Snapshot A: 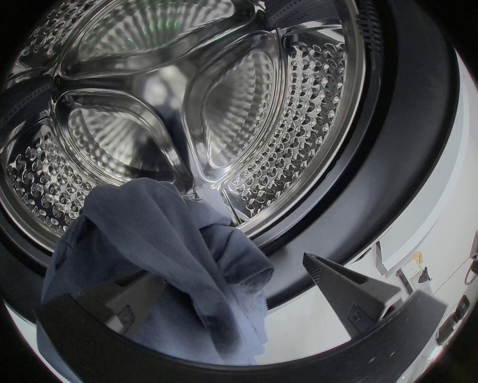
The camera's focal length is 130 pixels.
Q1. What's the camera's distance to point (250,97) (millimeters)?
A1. 243mm.

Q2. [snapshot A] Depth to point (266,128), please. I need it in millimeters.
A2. Somewhere near 266mm.

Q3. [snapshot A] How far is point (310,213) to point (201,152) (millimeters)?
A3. 240mm or so.

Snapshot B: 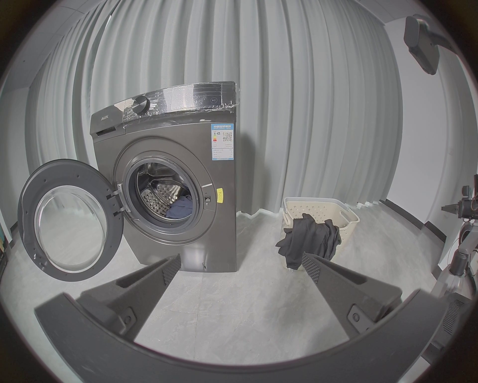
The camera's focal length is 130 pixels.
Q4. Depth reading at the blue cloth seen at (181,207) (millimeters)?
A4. About 669mm from the camera.

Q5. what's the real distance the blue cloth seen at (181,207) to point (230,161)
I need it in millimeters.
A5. Estimated: 436mm.

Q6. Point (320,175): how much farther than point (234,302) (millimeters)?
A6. Roughly 553mm farther from the camera.

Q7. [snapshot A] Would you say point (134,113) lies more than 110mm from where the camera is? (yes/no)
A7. yes

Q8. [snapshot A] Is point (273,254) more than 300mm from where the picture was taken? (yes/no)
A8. no

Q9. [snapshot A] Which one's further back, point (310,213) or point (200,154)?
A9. The more distant is point (200,154).

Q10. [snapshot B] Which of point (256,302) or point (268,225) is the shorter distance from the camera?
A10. It's point (256,302).

